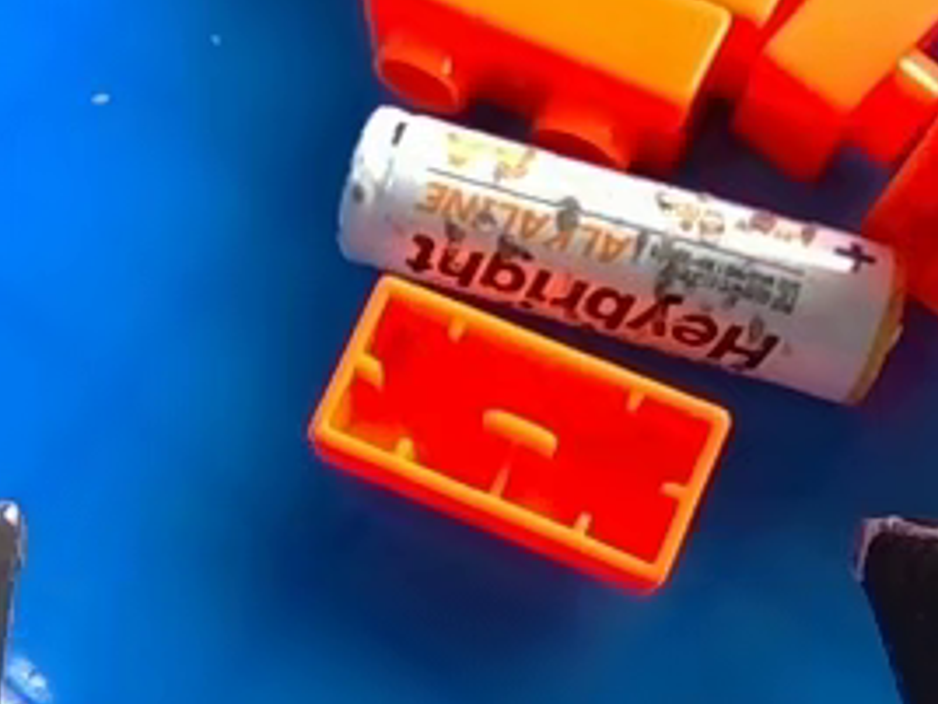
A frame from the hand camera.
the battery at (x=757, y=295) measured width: 1.3 cm
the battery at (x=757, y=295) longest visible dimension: 4.7 cm
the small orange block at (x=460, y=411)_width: 1.6 cm
